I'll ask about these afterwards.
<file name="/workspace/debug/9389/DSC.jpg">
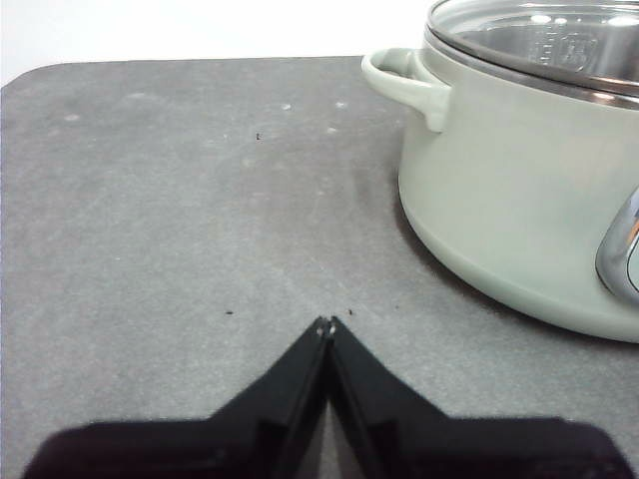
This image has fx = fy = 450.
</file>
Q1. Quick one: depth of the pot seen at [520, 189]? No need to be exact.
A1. Around 21 cm.

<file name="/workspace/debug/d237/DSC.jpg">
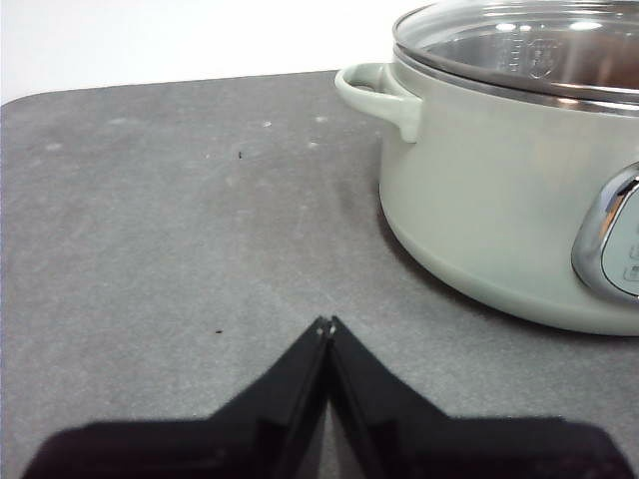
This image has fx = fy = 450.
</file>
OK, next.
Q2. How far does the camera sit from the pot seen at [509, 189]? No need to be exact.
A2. About 21 cm from the camera.

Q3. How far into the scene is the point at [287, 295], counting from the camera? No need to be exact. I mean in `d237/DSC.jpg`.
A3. Approximately 30 cm.

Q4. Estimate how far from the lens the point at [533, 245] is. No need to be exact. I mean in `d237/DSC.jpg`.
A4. I'd say 22 cm.

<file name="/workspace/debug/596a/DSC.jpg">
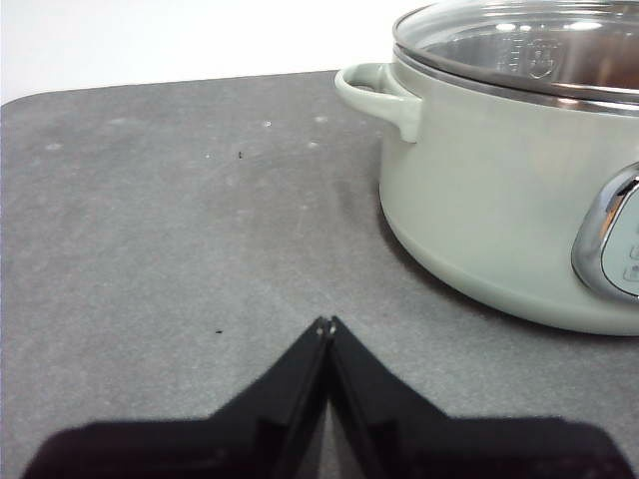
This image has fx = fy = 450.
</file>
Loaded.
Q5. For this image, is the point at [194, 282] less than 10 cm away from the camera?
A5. No

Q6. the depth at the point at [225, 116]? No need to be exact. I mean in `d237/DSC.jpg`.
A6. Approximately 57 cm.

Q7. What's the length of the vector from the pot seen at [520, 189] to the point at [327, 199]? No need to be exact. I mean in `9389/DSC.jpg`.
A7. I'd say 19 cm.

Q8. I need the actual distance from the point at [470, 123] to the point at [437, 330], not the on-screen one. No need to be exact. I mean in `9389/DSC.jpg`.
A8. Straight line: 12 cm.

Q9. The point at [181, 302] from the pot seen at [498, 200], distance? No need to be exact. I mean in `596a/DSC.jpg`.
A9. Estimated: 20 cm.

